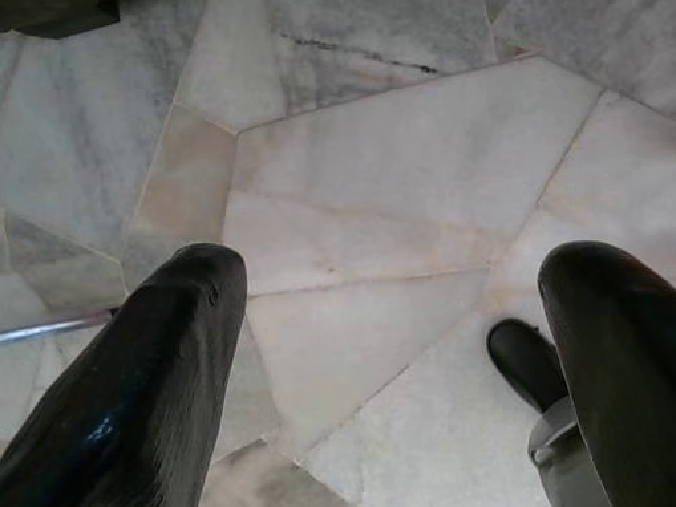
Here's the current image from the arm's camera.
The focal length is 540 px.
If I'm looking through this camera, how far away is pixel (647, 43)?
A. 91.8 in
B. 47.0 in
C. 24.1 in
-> C.
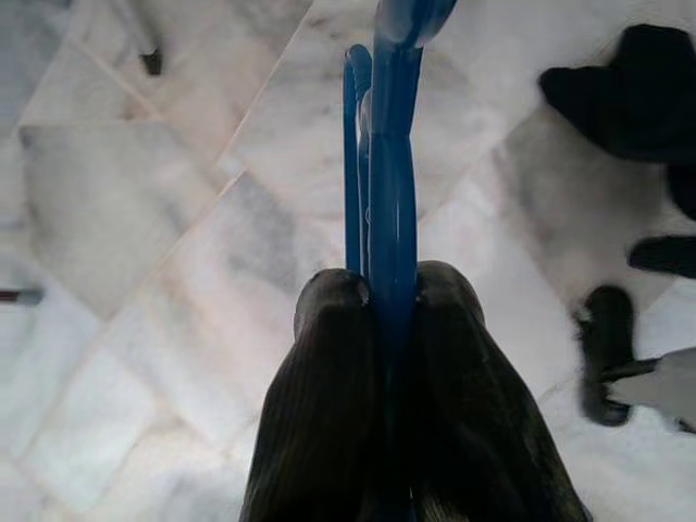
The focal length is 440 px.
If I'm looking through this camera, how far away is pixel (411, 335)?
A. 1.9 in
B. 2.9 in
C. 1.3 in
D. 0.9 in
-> B.
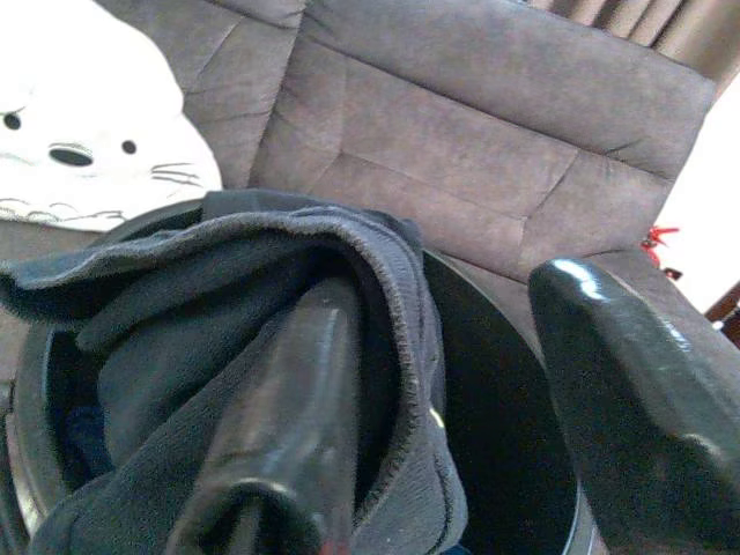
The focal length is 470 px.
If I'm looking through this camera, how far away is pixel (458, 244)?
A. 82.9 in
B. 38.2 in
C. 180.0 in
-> B.
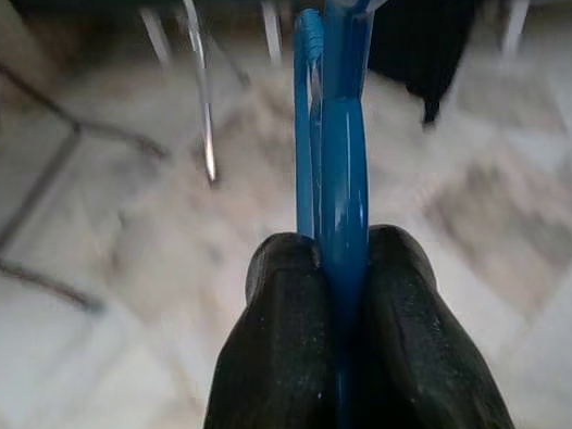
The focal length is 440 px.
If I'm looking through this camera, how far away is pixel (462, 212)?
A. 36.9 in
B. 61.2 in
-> A.
